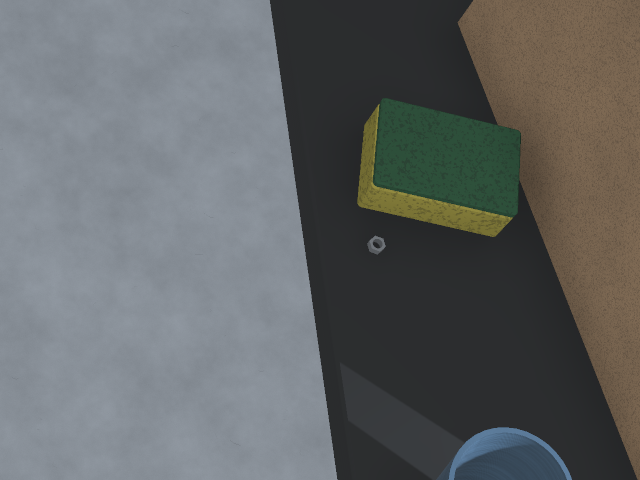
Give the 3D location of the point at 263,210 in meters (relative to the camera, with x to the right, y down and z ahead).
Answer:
(-0.068, -0.035, 1.987)

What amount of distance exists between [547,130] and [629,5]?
128 millimetres

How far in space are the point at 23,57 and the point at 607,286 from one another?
1113mm

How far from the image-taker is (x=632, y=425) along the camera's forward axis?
3.383 feet

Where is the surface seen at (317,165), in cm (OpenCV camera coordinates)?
(-0.2, -4.8, 106.1)

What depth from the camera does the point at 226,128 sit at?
2018mm

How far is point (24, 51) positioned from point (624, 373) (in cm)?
113.7

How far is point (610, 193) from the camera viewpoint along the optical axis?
1.007 m

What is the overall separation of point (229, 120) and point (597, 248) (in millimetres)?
1044

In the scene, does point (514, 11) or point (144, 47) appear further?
point (144, 47)

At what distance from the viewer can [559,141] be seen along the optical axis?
1049 mm

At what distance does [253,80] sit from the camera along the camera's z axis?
2058mm

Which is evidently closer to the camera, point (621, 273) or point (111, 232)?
point (621, 273)

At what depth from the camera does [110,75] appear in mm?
2000

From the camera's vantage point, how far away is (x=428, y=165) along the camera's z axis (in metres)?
1.041

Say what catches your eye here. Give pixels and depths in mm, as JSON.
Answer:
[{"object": "sponge", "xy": [439, 168], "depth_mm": 1042}]

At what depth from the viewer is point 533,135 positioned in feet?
3.532

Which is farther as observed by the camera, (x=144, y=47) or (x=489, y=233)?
(x=144, y=47)
